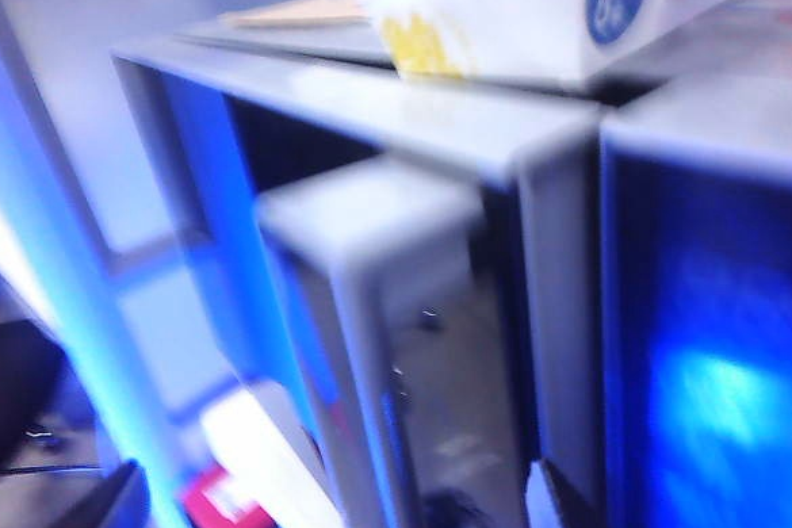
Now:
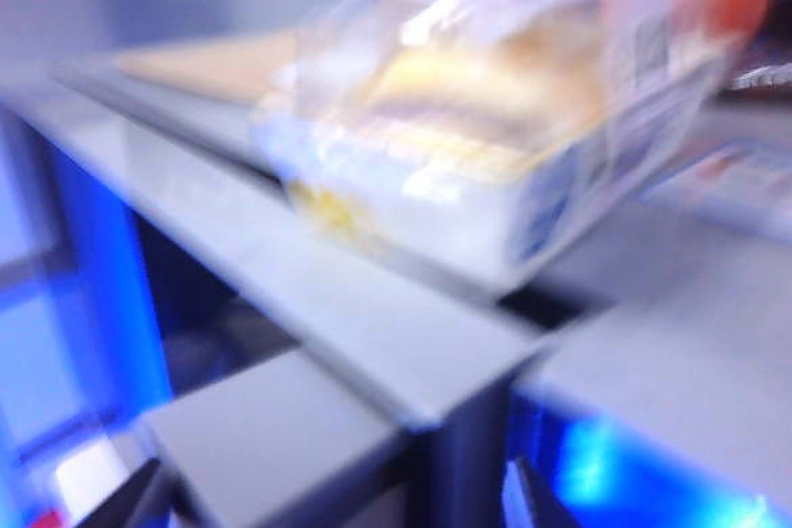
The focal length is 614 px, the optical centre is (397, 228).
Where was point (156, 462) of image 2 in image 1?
on the gripper
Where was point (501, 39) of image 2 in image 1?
out of view
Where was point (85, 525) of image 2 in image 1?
on the gripper
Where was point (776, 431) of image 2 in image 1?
out of view
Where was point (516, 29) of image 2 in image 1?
out of view
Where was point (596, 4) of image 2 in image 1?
out of view
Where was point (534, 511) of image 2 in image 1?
on the gripper
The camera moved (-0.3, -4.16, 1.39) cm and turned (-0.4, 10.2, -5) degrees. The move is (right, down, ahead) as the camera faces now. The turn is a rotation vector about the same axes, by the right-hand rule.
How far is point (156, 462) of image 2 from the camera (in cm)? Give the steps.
In image 1: it moves with the camera, so can't triangulate
Depth by eye ≈ 9.2 cm
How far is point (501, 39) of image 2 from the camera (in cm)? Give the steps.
In image 1: out of view, so can't triangulate
Depth by eye ≈ 14.1 cm
